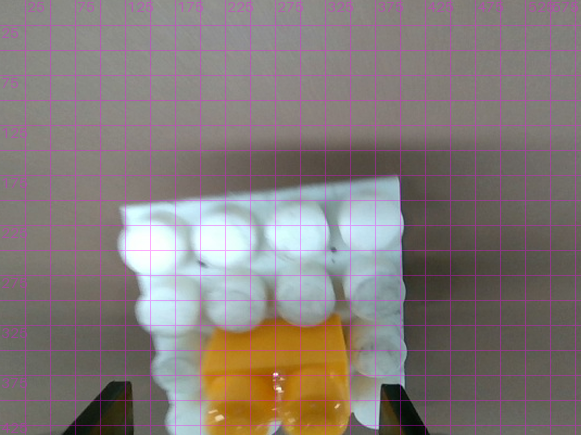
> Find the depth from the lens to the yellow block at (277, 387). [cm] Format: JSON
{"result_cm": 17.0}
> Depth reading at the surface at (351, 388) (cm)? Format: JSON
{"result_cm": 20.2}
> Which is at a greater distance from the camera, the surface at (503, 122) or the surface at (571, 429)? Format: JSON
{"result": "surface at (571, 429)"}
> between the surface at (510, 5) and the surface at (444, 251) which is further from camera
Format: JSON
{"result": "surface at (444, 251)"}
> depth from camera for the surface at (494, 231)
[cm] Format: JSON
{"result_cm": 20.4}
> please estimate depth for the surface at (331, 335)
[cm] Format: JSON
{"result_cm": 18.8}
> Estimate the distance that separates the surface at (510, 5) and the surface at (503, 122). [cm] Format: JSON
{"result_cm": 4.7}
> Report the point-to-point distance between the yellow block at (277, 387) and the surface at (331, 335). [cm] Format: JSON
{"result_cm": 3.5}
